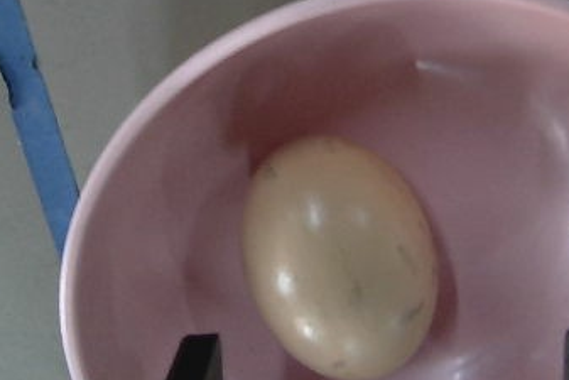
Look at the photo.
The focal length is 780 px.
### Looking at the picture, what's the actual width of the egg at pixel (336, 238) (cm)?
4.2 centimeters.

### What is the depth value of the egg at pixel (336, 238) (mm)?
164 millimeters.

